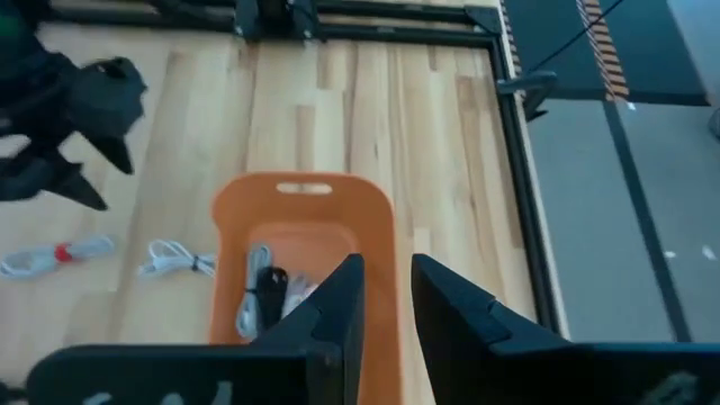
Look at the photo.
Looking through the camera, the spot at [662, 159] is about 1.70 m away.
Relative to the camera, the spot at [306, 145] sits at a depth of 0.54 m.
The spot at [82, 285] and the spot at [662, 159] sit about 2.20 m from each other.
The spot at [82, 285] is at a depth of 0.44 m.
